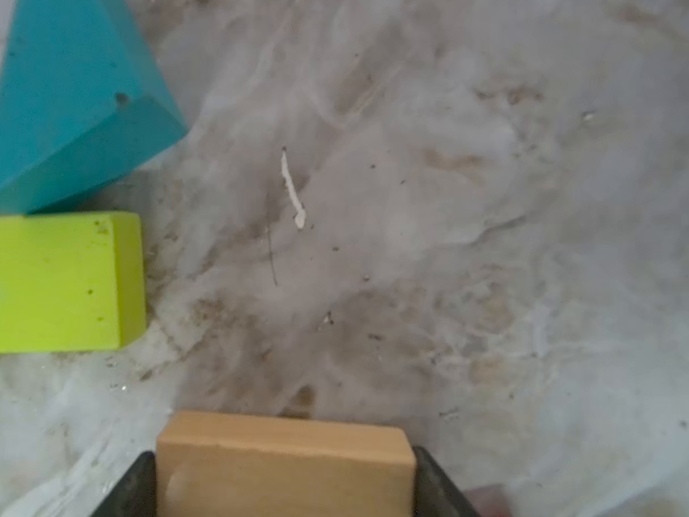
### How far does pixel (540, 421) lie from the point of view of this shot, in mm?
Pixel (540, 421) sits about 107 mm away.

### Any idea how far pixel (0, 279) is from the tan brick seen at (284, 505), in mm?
Estimated: 80 mm.

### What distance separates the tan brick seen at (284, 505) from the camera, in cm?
8.4 cm, roughly.

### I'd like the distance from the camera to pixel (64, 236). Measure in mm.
The camera is 76 mm from pixel (64, 236).

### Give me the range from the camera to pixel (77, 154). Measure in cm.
6.8 cm from the camera.

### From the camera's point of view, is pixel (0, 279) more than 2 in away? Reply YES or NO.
YES

